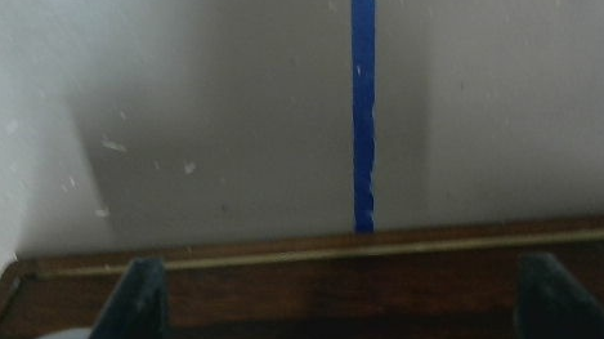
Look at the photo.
What lateral and vertical jog brings the TCP onto the line toward the drawer at pixel (363,317)? 1.5 centimetres to the right and 6.7 centimetres down, then it's aligned.
if the hand moves 20 centimetres straight ahead, does it still fall short of the drawer at pixel (363,317)
True or false? False
